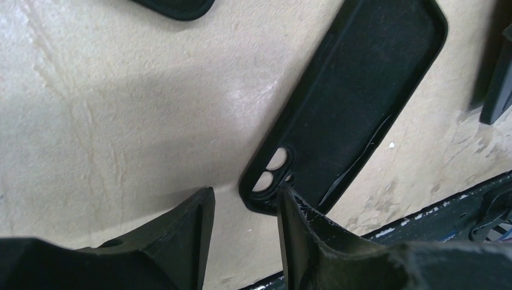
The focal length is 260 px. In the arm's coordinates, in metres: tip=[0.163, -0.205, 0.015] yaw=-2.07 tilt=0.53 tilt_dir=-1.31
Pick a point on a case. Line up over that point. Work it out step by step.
Case: pixel (362, 97)
Going straight down, the gripper lands at: (242, 184)
Offset right in the image: about 0.079 m
Offset up in the image: about 0.044 m
Image right, in the arm's axes = (cos(yaw), sin(yaw)) = (cos(-2.07), sin(-2.07)) = (-0.479, -0.878)
Image up, in the arm's axes = (-sin(yaw), cos(yaw)) = (0.878, -0.479)
Move = offset right * image right + offset up * image up = 0.079 * (-0.479, -0.878) + 0.044 * (0.878, -0.479) = (0.001, -0.090) m
Goal = tip + move = (0.163, -0.205) + (0.001, -0.090) = (0.164, -0.295) m
Length of the move = sqrt(0.001^2 + (-0.090)^2) = 0.090 m
Lined up before the move (within 0.02 m)? 0.090 >= 0.02, so no
